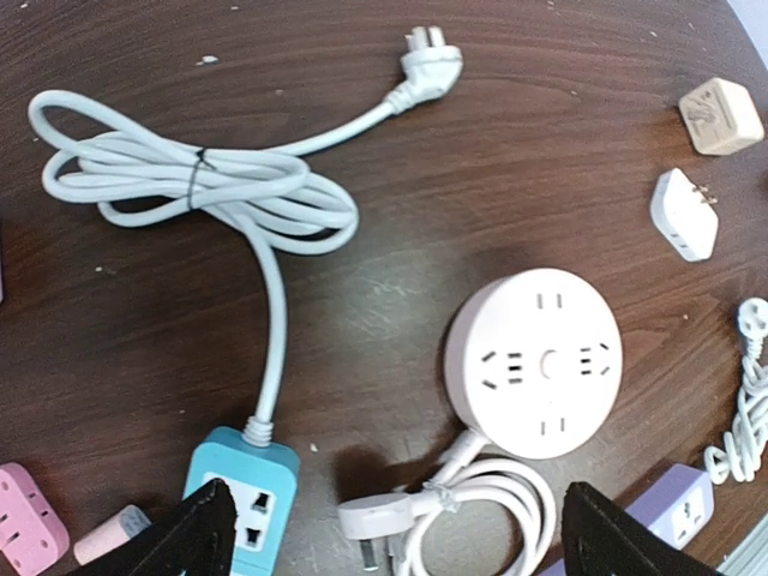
Taking the purple power strip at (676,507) as the starting point, is the white plug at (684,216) up or down in the frame?
[A] up [B] down
[A]
From the purple power strip, is the gripper toward the left or right edge of the image?
[A] left [B] right
[A]
Would a 0.16 metres advance along the gripper axis move the fingertips beyond the level of the purple power strip?
[A] Yes [B] No
[A]
Which way must the white plug move, left or right in the image, to line up with the gripper?
[A] right [B] left
[B]
